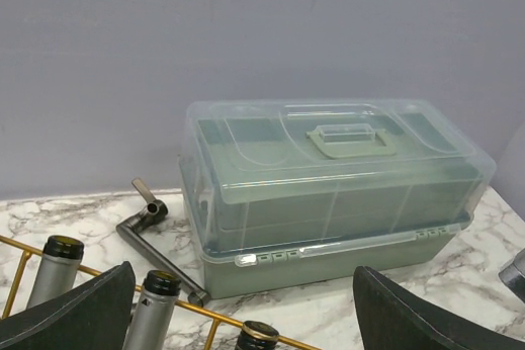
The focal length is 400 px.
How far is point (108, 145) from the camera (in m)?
0.629
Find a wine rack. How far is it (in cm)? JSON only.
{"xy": [301, 346], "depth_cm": 30.7}
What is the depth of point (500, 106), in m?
0.794
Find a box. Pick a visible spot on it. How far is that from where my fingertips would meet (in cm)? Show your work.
Where the fingertips would meet: at (243, 275), depth: about 14.9 cm
Box: at (305, 190), depth: about 45.6 cm
Forward = object depth - fingertip depth = 45.6 - 14.9 = 30.7 cm
Right of the fingertips: about 5.8 cm
Down from the fingertips: about -5.9 cm
Straight-line distance = sqrt(forward^2 + right^2 + down^2) = sqrt(30.7^2 + 5.8^2 + (-5.9)^2) = 31.8 cm
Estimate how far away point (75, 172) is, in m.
0.647
